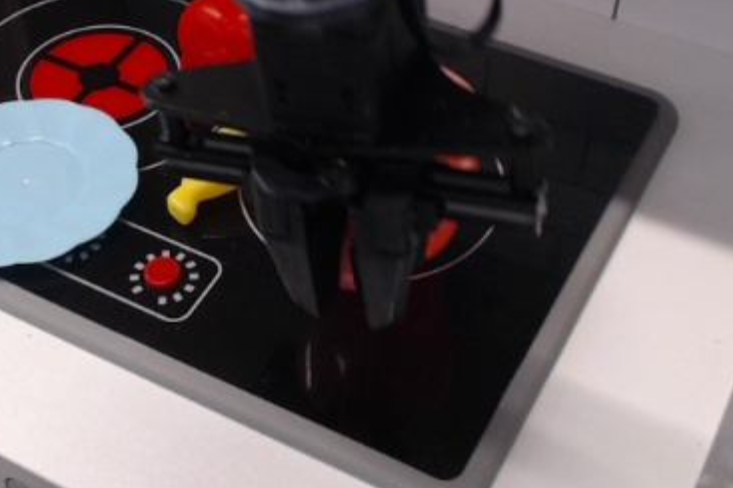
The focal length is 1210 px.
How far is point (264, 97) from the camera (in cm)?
28.2
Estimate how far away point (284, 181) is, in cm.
30.2
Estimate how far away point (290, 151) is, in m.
0.305
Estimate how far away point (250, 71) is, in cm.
30.6
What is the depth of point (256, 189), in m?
0.301
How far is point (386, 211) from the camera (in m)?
0.292
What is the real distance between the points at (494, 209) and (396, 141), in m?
0.032
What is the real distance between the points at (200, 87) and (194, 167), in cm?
2.4
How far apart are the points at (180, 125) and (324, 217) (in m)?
0.047
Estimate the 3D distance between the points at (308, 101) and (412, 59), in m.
0.037
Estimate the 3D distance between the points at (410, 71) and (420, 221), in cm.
3.7
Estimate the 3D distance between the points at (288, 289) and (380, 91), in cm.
7.5
